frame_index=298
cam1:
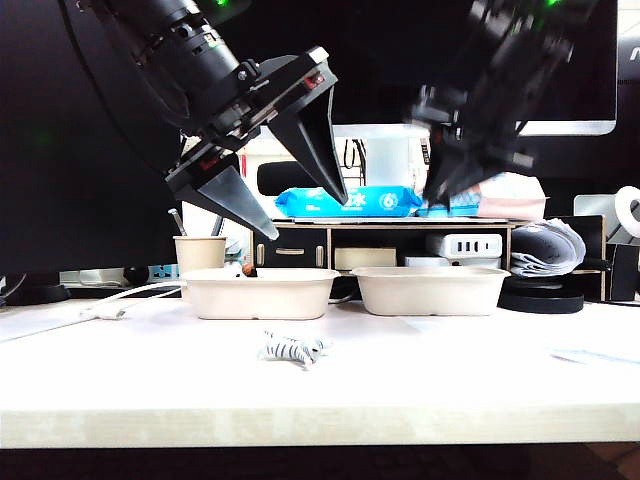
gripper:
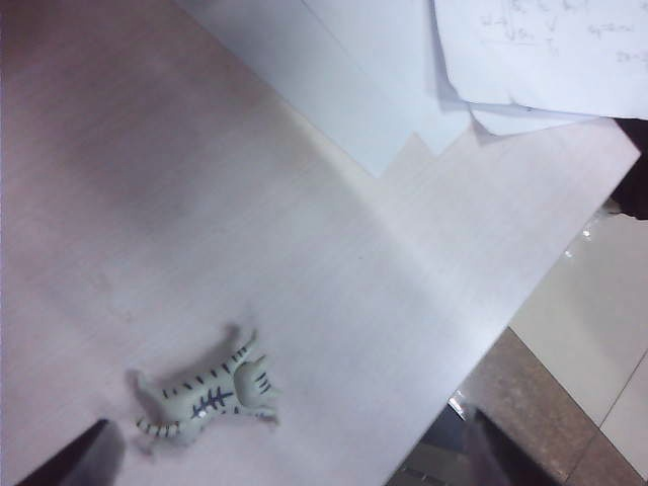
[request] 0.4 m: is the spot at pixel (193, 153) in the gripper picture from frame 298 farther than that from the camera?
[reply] No.
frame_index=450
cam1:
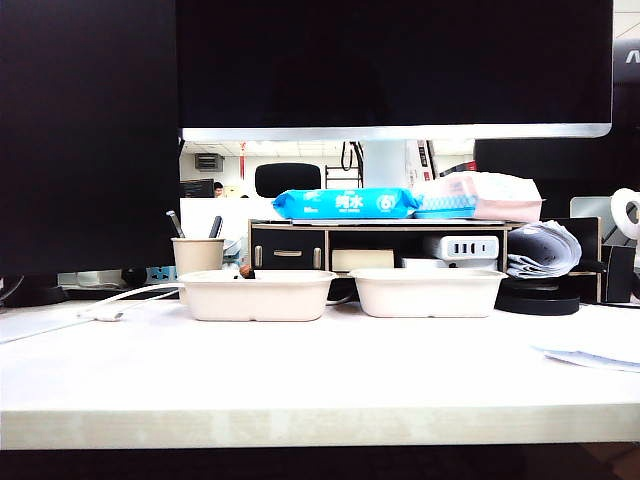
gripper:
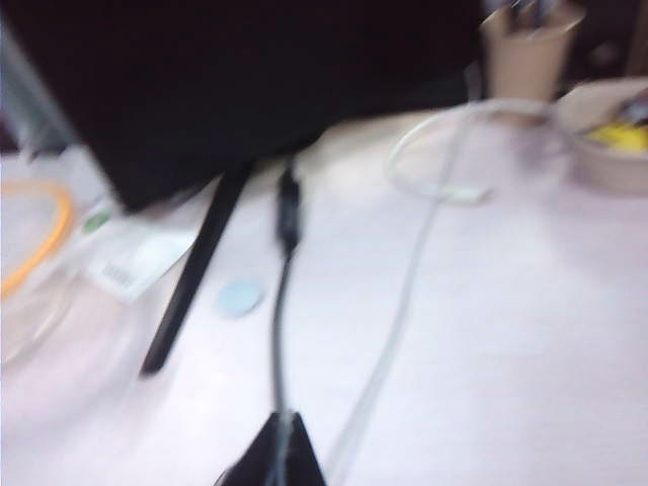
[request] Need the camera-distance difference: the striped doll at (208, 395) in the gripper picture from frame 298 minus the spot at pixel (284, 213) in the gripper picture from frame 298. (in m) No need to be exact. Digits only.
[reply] -0.04
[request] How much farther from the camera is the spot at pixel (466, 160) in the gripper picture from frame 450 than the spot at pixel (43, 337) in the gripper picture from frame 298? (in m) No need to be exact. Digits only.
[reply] 0.23
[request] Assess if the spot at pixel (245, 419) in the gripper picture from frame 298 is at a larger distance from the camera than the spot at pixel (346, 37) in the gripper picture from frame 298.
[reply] No.
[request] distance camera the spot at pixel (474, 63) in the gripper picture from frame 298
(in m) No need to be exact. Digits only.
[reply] 0.28
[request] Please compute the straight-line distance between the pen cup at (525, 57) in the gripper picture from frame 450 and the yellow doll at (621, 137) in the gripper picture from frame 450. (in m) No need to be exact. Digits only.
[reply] 0.10
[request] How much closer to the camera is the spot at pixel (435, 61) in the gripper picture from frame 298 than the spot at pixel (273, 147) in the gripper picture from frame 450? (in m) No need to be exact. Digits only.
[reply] 0.14
